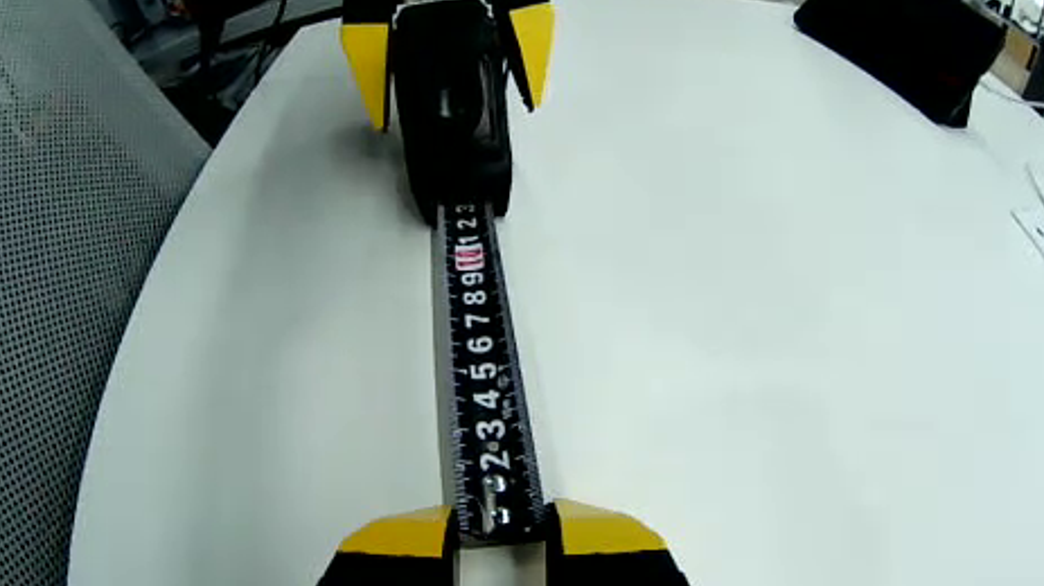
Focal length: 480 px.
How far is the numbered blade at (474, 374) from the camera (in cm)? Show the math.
Real size ≈ 2.2 cm
Opposite edges: (446, 378), (517, 369)
Size in the image = √((517 − 446)² + (378 − 369)²) = 72 px
Distance from the camera = focal length × real size ÷ size in the image = 480 × 2.2 ÷ 72 = 14.7 cm
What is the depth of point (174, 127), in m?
0.266
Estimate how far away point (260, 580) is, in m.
0.112
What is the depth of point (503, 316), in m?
0.160
